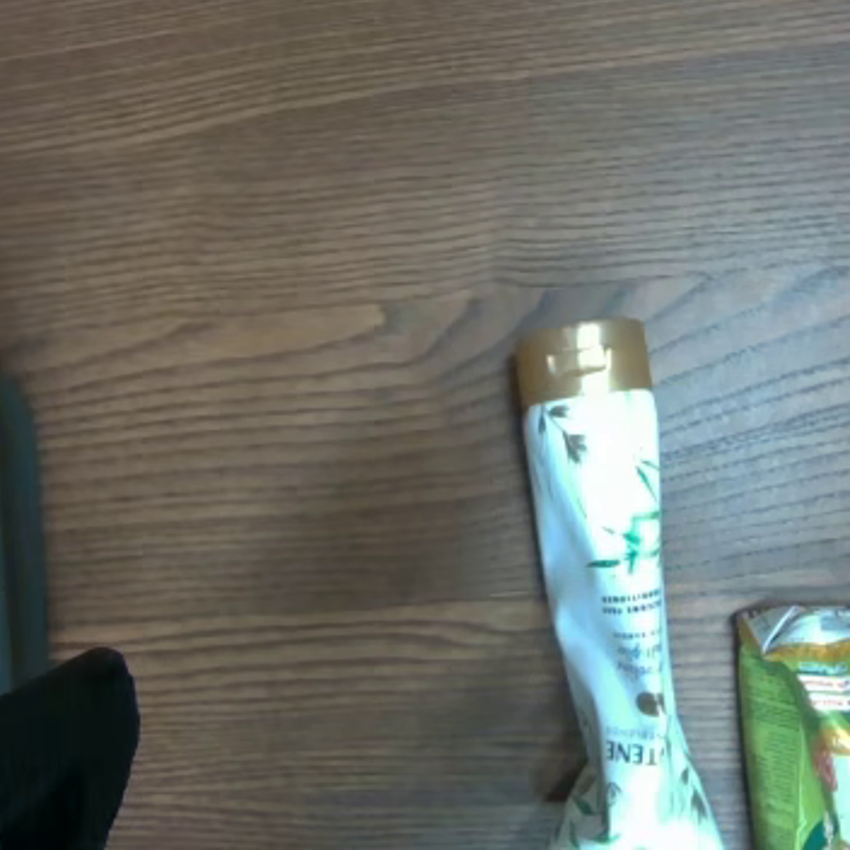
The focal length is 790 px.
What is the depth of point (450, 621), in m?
0.311
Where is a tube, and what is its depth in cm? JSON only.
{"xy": [638, 805], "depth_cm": 24.8}
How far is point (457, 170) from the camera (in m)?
0.323
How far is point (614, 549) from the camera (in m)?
0.257
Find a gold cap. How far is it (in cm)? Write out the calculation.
Position in the image: (580, 358)
Edges: (518, 370), (645, 350)
Size in pixels = sqrt((645 - 518)**2 + (370 - 350)**2) = 129 px
Actual size ~ 4.5 cm
Distance = focal length * actual size / size in pixels = 790 * 4.5 / 129 = 27.6 cm
